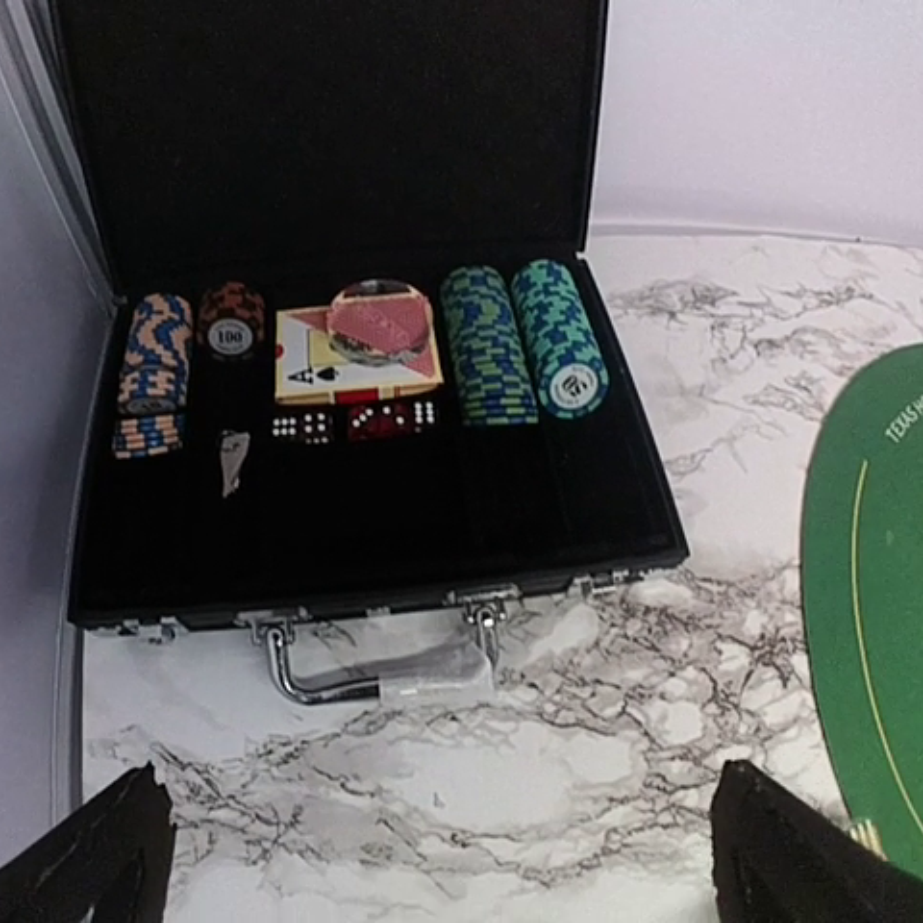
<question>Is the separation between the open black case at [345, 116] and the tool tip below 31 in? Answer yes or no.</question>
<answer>yes</answer>
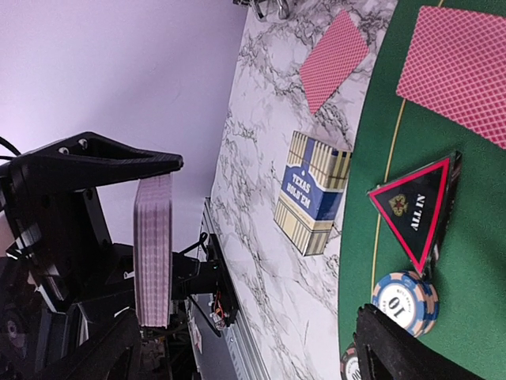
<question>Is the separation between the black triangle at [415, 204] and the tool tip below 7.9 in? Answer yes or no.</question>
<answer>yes</answer>
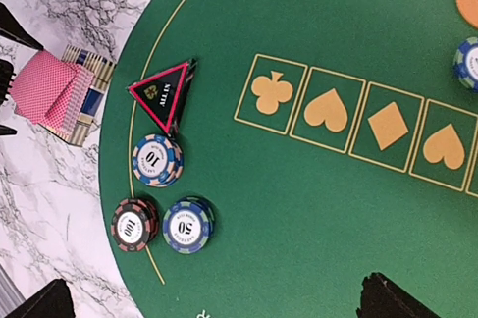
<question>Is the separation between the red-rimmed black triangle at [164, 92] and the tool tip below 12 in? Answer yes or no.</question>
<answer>yes</answer>
